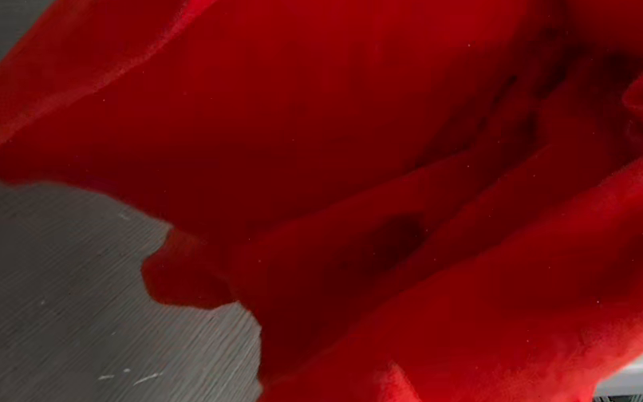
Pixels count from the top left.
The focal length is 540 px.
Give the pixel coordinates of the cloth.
(x=479, y=100)
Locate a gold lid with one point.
not visible
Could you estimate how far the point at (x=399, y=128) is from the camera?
16.7cm
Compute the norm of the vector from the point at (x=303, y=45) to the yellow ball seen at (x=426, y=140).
yellow ball not visible
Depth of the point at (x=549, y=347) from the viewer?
11.8cm
